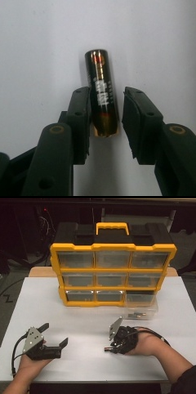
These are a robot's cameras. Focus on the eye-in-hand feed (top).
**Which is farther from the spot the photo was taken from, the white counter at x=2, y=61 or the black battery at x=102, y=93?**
white counter

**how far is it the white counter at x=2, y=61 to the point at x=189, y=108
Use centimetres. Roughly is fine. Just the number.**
12

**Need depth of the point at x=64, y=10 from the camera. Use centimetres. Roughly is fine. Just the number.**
12

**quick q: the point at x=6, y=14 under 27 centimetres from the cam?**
yes

